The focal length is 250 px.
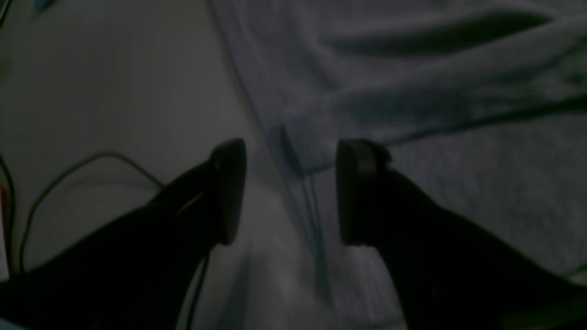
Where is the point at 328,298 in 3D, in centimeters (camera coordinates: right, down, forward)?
(1.8, 7.8, 14.9)

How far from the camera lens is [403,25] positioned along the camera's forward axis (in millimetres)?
156

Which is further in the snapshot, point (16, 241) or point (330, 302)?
point (16, 241)

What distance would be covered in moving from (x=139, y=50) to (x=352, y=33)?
0.651 ft

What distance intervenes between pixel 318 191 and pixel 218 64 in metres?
0.13

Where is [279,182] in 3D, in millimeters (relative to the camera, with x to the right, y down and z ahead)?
(-13, 10, 169)

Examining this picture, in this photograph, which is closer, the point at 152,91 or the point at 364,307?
the point at 364,307

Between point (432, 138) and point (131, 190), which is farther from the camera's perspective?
point (131, 190)

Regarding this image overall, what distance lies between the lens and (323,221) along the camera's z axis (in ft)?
0.51

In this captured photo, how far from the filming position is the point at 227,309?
0.17m

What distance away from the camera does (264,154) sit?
17.5 cm

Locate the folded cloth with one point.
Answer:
(413, 92)

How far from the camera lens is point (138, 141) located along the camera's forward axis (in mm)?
216

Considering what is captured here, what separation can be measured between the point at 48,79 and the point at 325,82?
0.32m

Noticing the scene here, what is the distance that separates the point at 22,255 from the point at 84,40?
0.759 feet

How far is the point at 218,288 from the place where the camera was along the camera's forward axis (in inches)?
6.74

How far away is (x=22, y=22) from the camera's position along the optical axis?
31.6 centimetres

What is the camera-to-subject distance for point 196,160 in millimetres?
194
